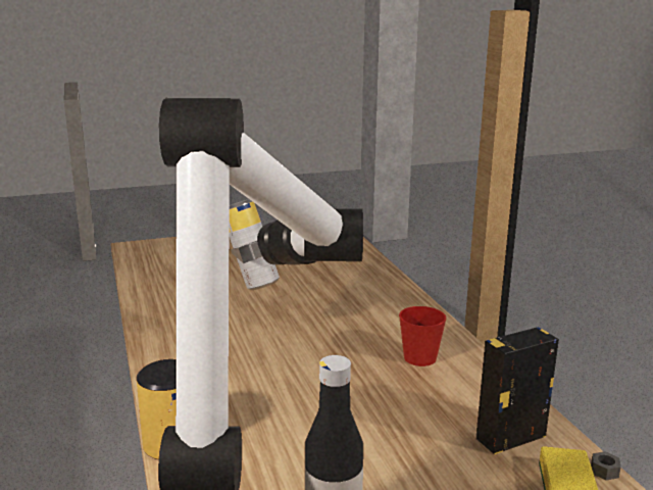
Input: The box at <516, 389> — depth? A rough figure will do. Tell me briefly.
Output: About 92 centimetres.
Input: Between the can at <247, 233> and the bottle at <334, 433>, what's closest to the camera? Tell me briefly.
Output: Closer: the bottle
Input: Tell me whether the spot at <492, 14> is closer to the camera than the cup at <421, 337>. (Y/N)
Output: N
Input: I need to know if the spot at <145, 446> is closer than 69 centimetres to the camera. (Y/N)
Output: N
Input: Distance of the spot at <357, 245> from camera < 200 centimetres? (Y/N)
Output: Y
